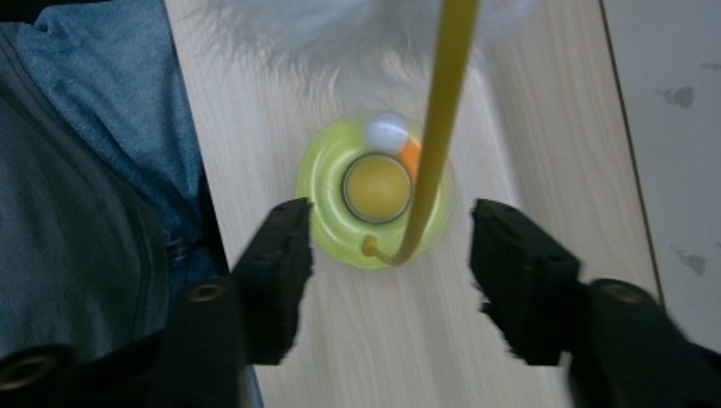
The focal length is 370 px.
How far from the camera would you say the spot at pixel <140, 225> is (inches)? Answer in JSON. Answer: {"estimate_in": 9.6}
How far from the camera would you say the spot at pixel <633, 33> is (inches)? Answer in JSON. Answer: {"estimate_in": 8.9}
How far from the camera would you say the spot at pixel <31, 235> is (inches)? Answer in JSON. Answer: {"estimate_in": 7.4}
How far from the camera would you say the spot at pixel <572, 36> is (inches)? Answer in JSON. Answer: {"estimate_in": 9.9}
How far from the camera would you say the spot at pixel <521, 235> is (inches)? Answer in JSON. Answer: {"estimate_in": 3.1}
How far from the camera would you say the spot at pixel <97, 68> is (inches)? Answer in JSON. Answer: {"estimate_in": 9.9}
